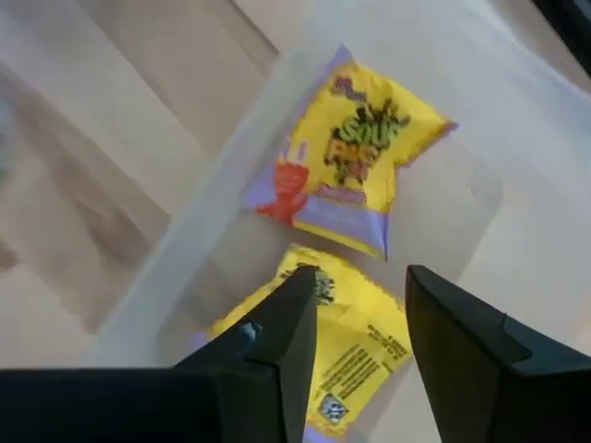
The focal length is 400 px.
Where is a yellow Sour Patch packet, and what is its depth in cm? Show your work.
Position in the image: (366, 127)
Endpoints: (312, 232), (403, 89)
Span in the image = √((403 - 312)² + (232 - 89)²) = 169 px
Real span ≈ 7.1 cm
Distance = focal length · real span / span in the image = 400 · 7.1 / 169 = 16.8 cm
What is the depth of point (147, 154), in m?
0.18
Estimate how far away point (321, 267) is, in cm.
17.5
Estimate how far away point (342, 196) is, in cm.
17.1
